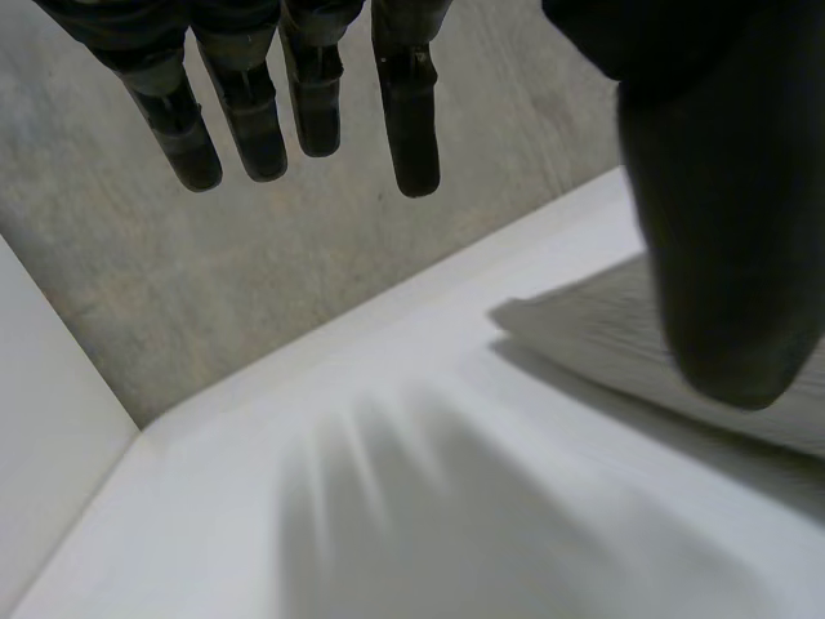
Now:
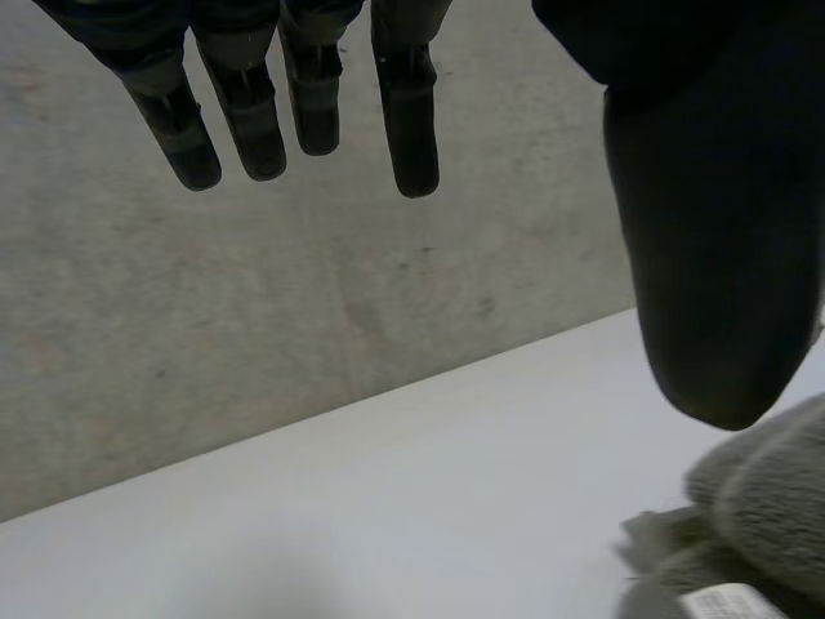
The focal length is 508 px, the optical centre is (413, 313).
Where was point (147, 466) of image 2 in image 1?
[388, 282]
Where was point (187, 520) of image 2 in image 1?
[460, 290]
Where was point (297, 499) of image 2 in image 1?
[560, 250]
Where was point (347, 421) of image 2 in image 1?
[562, 206]
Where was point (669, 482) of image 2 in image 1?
out of view
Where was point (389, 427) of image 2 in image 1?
[615, 194]
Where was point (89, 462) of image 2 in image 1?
[342, 285]
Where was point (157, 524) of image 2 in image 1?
[434, 299]
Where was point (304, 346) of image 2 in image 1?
[501, 148]
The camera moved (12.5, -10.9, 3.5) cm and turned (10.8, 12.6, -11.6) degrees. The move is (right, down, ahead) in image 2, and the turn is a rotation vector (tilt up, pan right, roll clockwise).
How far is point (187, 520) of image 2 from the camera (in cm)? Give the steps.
Match in image 1: (460, 290)
Lens distortion: small
With the camera's turn undone = (460, 290) rotated by (-10.8, -12.6, 11.6) degrees = (342, 385)
Shift in x = 342 − 187 = 155 px
Pixels from centre = 342 − 413 = -71 px
Depth = (focal length × move right − pixels from centre × move ahead) ÷ shift = (508 × 12.5 − (-71) × 3.5) ÷ 155 = (6350 − (-248.5)) ÷ 155 = 6598.5 ÷ 155 = 42.6 cm
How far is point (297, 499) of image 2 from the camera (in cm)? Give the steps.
Match in image 1: (560, 250)
Lens distortion: small
With the camera's turn undone = (560, 250) rotated by (-10.8, -12.6, 11.6) degrees = (444, 365)
Shift in x = 444 − 297 = 147 px
Pixels from centre = 444 − 413 = 31 px
Depth = (focal length × move right − pixels from centre × move ahead) ÷ shift = (508 × 12.5 − 31 × 3.5) ÷ 147 = (6350 − 108.5) ÷ 147 = 6241.5 ÷ 147 = 42.5 cm
